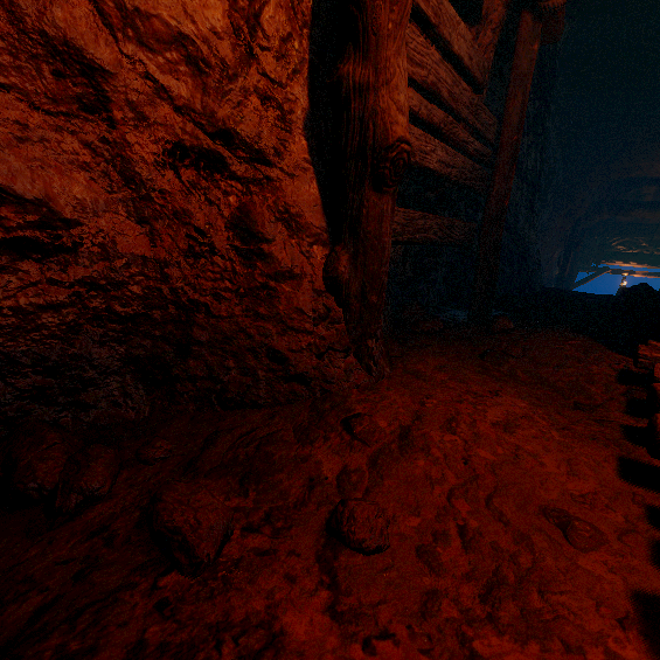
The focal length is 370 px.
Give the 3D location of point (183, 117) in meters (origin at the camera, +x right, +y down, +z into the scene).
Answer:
(-0.60, -0.87, 1.60)

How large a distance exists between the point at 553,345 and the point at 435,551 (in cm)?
252

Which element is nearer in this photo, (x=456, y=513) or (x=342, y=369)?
(x=456, y=513)

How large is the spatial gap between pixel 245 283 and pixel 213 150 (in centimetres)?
58

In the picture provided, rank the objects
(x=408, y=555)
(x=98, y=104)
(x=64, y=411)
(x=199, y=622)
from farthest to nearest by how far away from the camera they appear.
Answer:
1. (x=64, y=411)
2. (x=98, y=104)
3. (x=408, y=555)
4. (x=199, y=622)

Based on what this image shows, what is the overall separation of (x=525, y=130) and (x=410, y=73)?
14.8ft

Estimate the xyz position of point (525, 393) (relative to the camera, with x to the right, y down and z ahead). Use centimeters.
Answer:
(123, 40, 229)

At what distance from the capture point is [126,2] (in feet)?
4.62

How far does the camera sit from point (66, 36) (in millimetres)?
1340

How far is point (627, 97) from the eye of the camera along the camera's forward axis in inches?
295

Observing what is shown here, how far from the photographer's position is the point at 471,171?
3580 millimetres

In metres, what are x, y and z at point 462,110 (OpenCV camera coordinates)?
(1.09, -1.80, 3.13)

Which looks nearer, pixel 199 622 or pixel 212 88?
pixel 199 622

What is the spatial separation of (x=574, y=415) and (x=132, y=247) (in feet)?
7.87

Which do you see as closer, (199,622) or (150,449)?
(199,622)

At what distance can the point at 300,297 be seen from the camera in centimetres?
184

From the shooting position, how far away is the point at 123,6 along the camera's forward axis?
141 cm

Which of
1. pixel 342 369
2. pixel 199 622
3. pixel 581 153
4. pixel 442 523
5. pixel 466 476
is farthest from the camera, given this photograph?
pixel 581 153

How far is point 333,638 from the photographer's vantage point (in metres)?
0.72

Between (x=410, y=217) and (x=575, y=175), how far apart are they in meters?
9.45

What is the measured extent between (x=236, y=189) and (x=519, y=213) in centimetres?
619

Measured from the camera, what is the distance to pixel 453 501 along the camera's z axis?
124cm

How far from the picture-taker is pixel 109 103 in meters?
1.47
